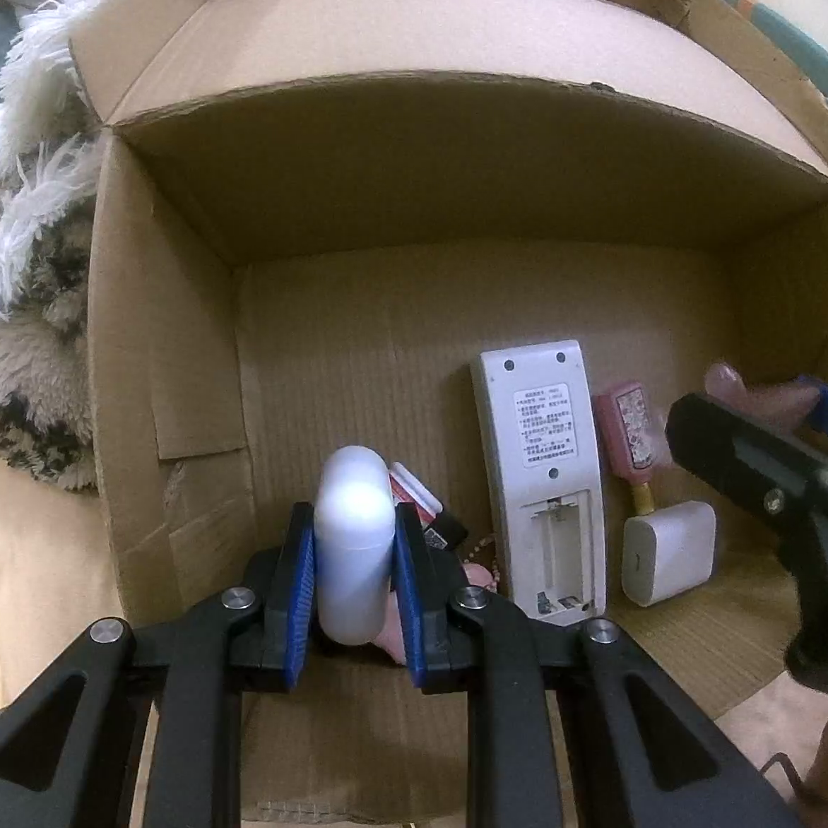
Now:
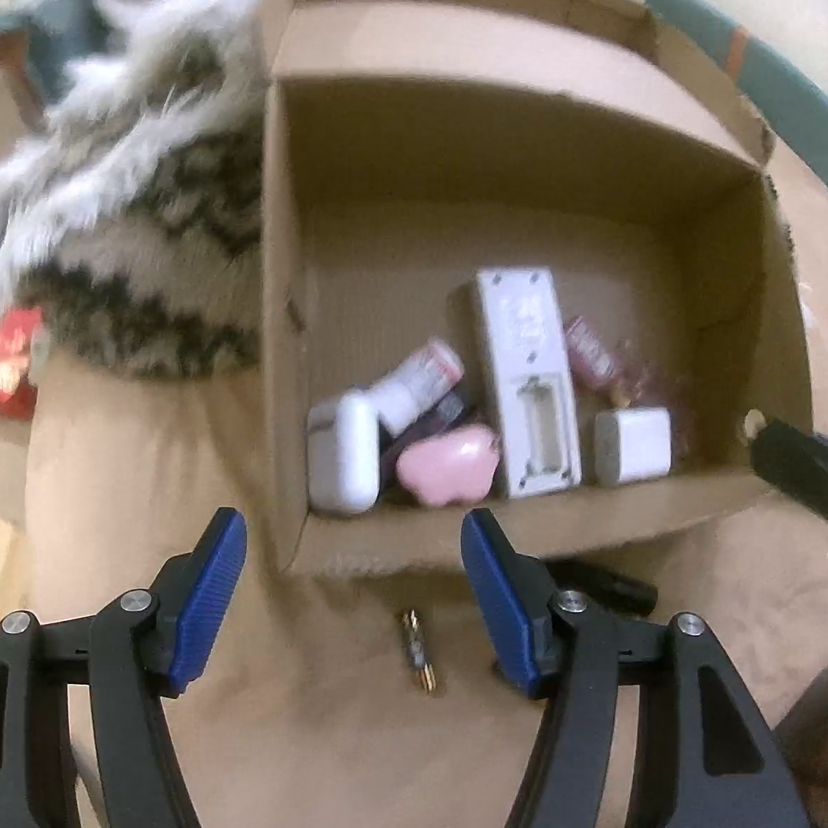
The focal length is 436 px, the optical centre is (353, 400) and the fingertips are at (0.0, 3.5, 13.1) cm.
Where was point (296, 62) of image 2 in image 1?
[153, 96]
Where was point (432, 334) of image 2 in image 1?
[418, 437]
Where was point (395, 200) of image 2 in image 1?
[361, 245]
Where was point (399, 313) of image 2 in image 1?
[373, 414]
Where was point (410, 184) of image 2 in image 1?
[380, 224]
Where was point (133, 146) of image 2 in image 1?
[8, 228]
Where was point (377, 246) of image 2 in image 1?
[339, 317]
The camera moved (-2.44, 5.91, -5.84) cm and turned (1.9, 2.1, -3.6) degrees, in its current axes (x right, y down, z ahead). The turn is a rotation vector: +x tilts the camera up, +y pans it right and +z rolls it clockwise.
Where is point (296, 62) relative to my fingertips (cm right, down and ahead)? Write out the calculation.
In image 1: (153, 96)
Lens distortion: too large to triangulate
Estimated depth ≈ 14.2 cm
Right of the camera ≈ -2.4 cm
Down from the camera ≈ -14.2 cm
Offset = (right, down, depth) - fingertips = (-2.4, -14.2, 14.2) - (0.0, 3.5, 13.1) = (-2.4, -17.7, 1.1) cm
Between the fingers? no
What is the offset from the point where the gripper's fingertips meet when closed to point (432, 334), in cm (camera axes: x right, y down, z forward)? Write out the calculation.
In image 1: (418, 437)
Lens distortion: small
Corrected for the turn = (418, 437) rotated by (-1.9, -2.1, 3.6) degrees = (399, 455)
Disparity in y = 455 - 334 = 121 px
Pixels from centre = 455 - 400 = 55 px
Depth = (focal length · move down - pixels from centre · move ahead) / disparity = (436 · 5.91 - 55 · (-5.84)) / 121 = (2576.76 - (-321.2)) / 121 = 2897.96 / 121 = 24.0 cm
Right of the camera = (x - centre x) · depth / focal length = (432 - 353) · 24.0 / 436 = 4.3 cm
Down from the camera = (y - centre y) · depth / focal length = (334 - 400) · 24.0 / 436 = -3.6 cm
Offset = (right, down, depth) - fingertips = (4.3, -3.6, 24.0) - (0.0, 3.5, 13.1) = (4.3, -7.1, 10.9) cm
Between the fingers? no
